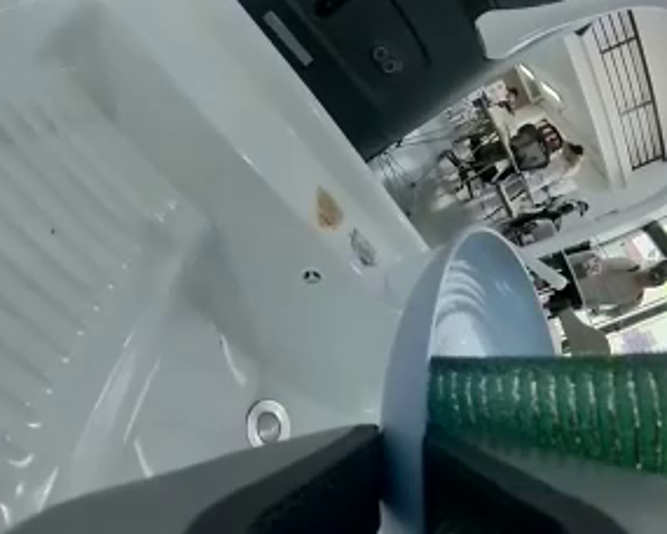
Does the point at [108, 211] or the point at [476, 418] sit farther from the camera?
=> point at [108, 211]
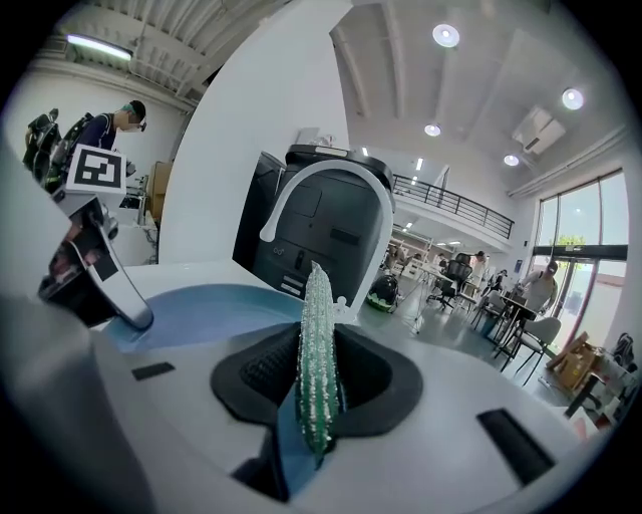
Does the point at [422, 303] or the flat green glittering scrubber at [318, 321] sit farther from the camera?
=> point at [422, 303]
